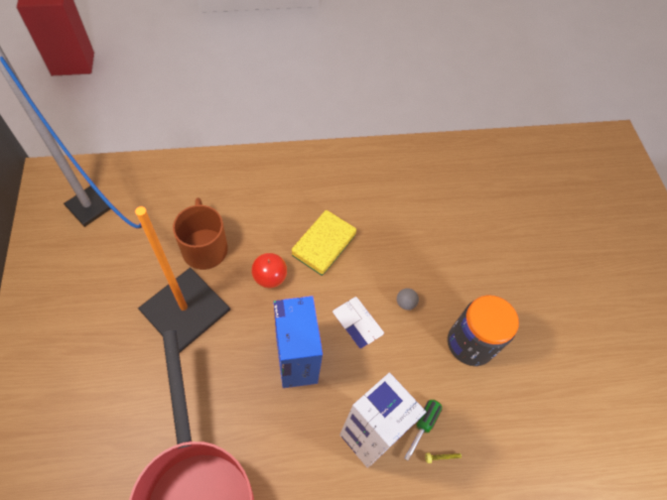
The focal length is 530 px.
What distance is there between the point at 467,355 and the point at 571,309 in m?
0.25

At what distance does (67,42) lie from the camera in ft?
6.68

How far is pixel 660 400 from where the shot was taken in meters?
0.94

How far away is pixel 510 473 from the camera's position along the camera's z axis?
86.4 centimetres

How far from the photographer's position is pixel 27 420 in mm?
842

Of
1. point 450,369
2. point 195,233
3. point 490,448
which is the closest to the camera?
point 490,448

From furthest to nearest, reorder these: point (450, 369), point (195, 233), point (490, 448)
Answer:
point (195, 233)
point (450, 369)
point (490, 448)

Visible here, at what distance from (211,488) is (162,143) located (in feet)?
5.02

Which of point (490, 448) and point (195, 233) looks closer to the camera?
point (490, 448)

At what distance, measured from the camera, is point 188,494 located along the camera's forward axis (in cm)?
80.6

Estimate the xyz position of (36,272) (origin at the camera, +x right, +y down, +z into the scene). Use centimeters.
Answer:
(-55.9, 4.2, 96.9)

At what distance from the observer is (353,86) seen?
7.378 feet

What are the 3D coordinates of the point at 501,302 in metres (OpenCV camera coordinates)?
(0.268, 0.083, 0.870)

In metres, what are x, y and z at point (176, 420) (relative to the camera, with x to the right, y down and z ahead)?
(-0.231, 0.249, 0.767)

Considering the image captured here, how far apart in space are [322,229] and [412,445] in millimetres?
418

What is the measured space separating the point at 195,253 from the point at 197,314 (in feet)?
0.36

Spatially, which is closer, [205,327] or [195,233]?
[205,327]

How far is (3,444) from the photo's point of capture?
0.82 meters

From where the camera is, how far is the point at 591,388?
3.091 feet

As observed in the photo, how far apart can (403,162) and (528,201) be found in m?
0.27

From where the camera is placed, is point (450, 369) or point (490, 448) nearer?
point (490, 448)

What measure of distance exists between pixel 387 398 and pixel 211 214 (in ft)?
1.60

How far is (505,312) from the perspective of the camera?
2.825ft
